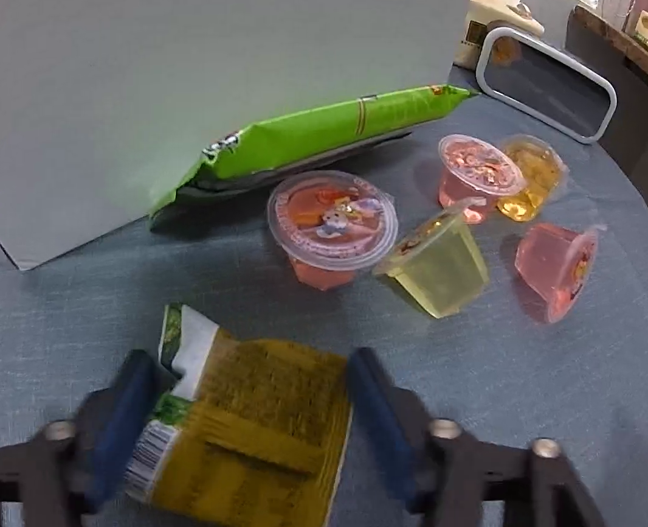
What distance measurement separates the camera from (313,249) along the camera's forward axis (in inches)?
4.80

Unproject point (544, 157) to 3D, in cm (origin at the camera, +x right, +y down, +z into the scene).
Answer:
(12.1, -5.4, 17.0)

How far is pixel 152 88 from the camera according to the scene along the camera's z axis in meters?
0.11

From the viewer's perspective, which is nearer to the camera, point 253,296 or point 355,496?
point 355,496

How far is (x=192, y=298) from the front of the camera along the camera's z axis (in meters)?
0.14

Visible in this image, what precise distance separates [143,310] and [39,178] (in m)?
0.07

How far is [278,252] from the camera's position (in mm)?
154

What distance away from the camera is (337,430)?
0.360 ft

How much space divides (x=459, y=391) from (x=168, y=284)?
0.394 ft

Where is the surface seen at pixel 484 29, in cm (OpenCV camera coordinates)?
(16.3, -21.5, 28.1)

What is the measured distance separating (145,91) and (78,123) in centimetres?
2.7

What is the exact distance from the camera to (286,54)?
13.9 cm

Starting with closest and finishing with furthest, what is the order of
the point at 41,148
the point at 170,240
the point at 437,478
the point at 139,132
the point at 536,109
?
the point at 437,478
the point at 41,148
the point at 139,132
the point at 170,240
the point at 536,109

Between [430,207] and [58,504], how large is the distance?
0.19 m

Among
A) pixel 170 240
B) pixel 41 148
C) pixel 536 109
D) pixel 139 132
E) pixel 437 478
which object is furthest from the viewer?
pixel 536 109

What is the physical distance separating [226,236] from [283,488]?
10.3 cm

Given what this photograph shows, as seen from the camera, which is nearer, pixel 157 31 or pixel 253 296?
pixel 157 31

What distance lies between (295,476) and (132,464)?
0.155 ft

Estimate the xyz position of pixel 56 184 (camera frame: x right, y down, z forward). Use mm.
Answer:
(-98, -30, 111)

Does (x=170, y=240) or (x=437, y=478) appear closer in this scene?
(x=437, y=478)

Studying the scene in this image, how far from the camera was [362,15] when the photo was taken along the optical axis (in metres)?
0.15

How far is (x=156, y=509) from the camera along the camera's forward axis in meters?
0.09

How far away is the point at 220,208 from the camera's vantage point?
164mm
